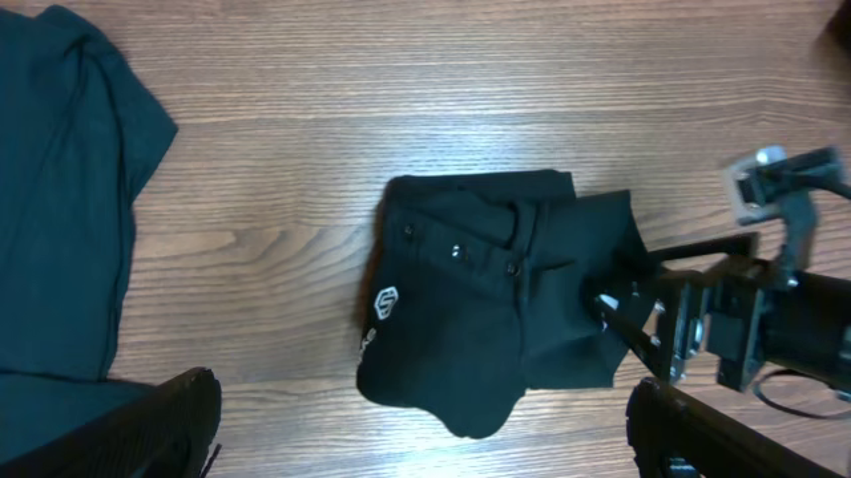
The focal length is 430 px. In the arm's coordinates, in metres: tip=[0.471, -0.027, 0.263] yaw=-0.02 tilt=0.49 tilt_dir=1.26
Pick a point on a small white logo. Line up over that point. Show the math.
Small white logo: at (388, 296)
Where the gripper would land: (377, 289)
Offset right in the image ≈ 0.007 m
Offset up in the image ≈ -0.005 m
Image right, in the arm's axes = (cos(yaw), sin(yaw)) = (cos(-0.02), sin(-0.02)) = (1.000, -0.020)
Image up, in the arm's axes = (-sin(yaw), cos(yaw)) = (0.020, 1.000)
Move = offset right × image right + offset up × image up = 0.007 × (1.000, -0.020) + (-0.005) × (0.020, 1.000) = (0.007, -0.005) m
Target = tip + move = (0.471, -0.027) + (0.007, -0.005) = (0.478, -0.032) m
Distance to move = √(0.007² + (-0.005)²) = 0.009 m
Lined up already (within 0.02 m)? 0.009 < 0.02, so yes
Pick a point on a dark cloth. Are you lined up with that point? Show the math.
Dark cloth: at (497, 246)
Where the gripper would land: (377, 289)
Offset right in the image ≈ 0.077 m
Offset up in the image ≈ 0.033 m
Image right, in the arm's axes = (cos(yaw), sin(yaw)) = (cos(-0.02), sin(-0.02)) = (1.000, -0.020)
Image up, in the arm's axes = (-sin(yaw), cos(yaw)) = (0.020, 1.000)
Move = offset right × image right + offset up × image up = 0.077 × (1.000, -0.020) + 0.033 × (0.020, 1.000) = (0.078, 0.031) m
Target = tip + move = (0.471, -0.027) + (0.078, 0.031) = (0.549, 0.004) m
Distance to move = √(0.078² + 0.031²) = 0.084 m
Lined up (within 0.02 m)? 0.084 ≥ 0.02, so no
